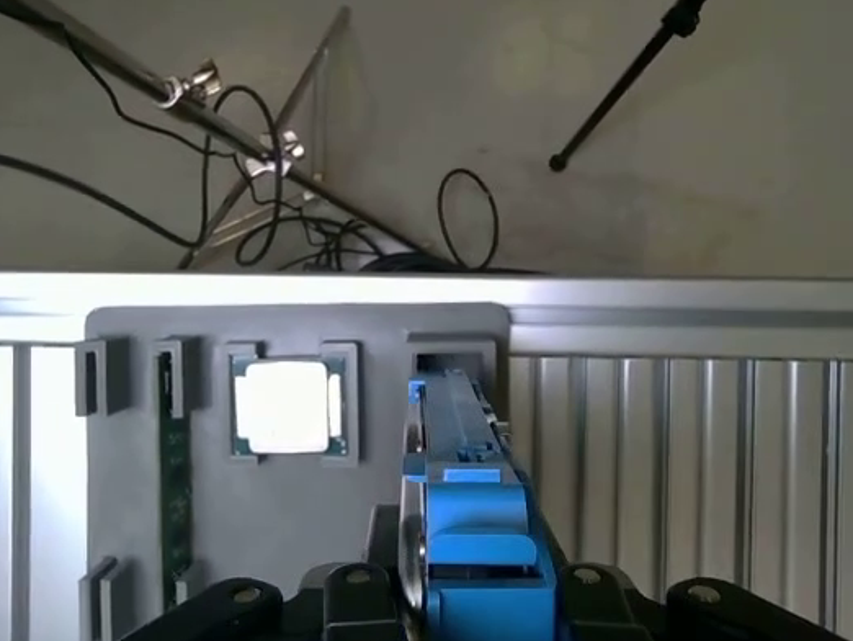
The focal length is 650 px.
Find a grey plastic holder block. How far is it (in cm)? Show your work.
Pixel: (102, 358)
Edge pixels: (102, 339), (102, 412)
Apparent size = 412 - 339 = 73 px
Physical size ≈ 3.4 cm
Distance from the camera = focal length · physical size / apparent size = 650 · 3.4 / 73 = 30.3 cm
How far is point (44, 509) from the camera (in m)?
0.323
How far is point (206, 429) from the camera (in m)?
0.311
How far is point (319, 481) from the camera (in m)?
0.308
